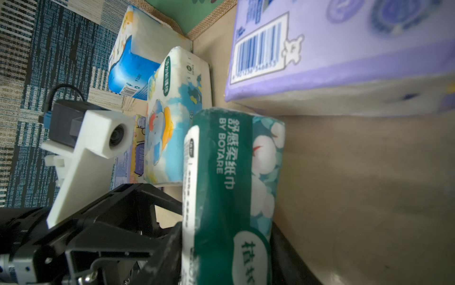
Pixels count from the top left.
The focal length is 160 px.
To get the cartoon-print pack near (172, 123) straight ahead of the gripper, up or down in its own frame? Up
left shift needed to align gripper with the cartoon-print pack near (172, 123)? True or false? True
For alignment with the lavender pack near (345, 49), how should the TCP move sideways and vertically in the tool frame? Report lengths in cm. 4.2 cm to the right, 9.0 cm up
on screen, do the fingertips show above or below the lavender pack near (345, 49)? Below
